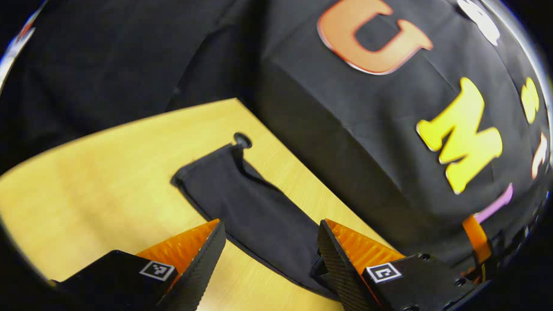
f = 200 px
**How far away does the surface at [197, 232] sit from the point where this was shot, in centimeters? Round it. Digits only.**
12

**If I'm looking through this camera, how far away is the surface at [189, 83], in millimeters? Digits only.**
607

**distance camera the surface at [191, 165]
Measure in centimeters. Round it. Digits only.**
30

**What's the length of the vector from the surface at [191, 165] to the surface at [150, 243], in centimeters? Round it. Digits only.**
16

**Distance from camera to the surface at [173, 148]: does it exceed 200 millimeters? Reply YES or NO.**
YES

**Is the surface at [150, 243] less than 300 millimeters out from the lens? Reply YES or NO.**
YES

